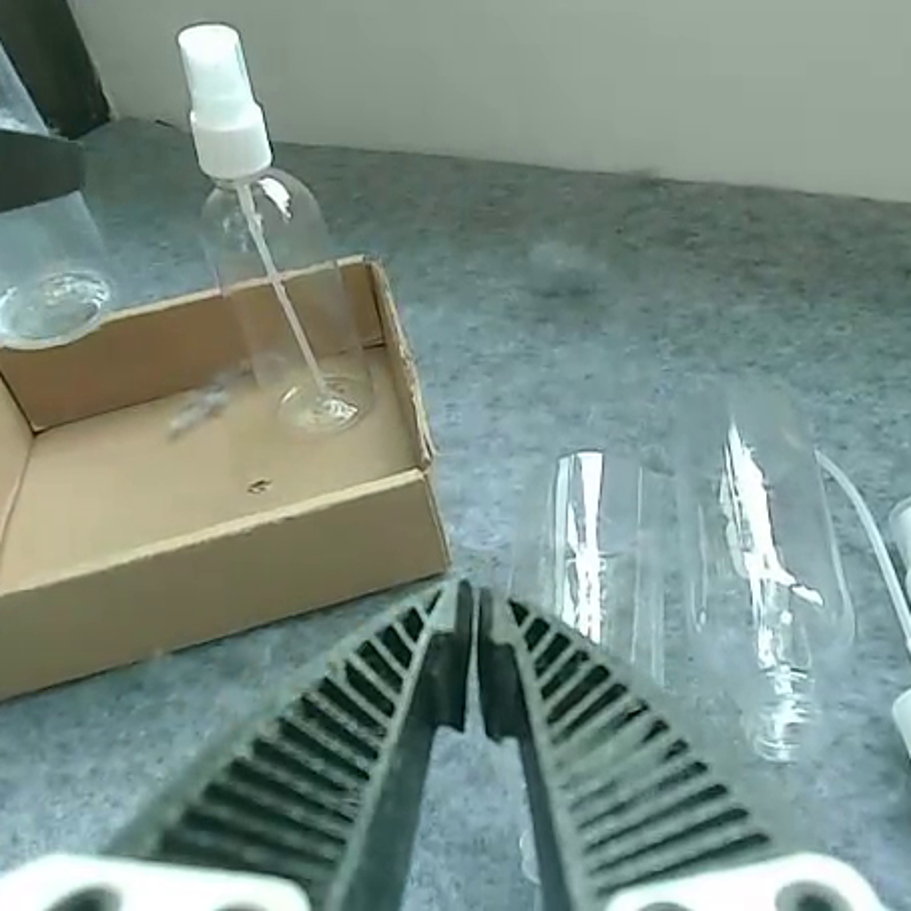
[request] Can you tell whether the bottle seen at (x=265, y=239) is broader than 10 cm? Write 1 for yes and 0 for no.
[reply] 0
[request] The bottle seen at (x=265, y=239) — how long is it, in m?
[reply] roughly 0.144 m
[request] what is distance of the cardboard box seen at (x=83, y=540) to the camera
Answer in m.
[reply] roughly 0.315 m
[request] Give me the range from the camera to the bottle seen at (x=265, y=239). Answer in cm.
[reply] roughly 30.0 cm
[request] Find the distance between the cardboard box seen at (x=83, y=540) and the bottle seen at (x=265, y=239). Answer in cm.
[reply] roughly 12.3 cm
